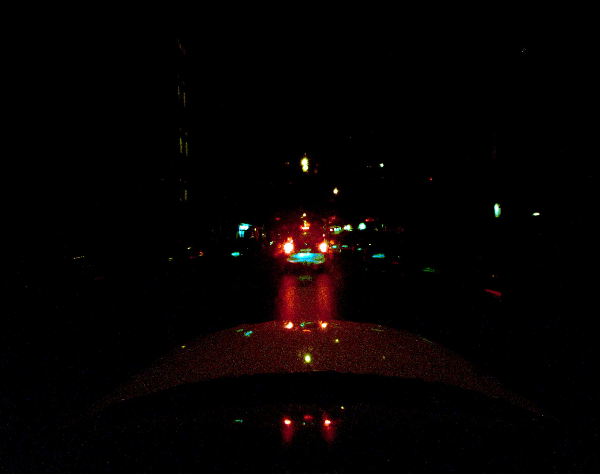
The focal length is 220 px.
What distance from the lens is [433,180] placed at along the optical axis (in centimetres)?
2045

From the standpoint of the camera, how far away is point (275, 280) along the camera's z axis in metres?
7.85

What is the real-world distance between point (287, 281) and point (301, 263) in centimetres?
233

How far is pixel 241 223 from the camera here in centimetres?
2487

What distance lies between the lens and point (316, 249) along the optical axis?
32.7 ft

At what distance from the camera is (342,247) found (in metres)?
13.9

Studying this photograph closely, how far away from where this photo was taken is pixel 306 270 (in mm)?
9772

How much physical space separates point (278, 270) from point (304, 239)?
1.78 metres

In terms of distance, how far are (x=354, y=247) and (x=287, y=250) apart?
3401mm

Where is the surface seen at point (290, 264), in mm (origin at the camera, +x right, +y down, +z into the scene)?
(-621, 1279, 9949)

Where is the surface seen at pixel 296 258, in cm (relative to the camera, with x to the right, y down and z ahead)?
(-35, 100, 993)

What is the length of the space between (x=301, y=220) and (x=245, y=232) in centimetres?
2144

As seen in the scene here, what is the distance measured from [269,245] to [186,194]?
14163 mm

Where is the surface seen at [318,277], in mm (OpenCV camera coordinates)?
(523, 1503, 8087)

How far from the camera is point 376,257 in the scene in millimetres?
7750

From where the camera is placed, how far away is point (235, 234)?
25.3 m

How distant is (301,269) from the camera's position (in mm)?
9891
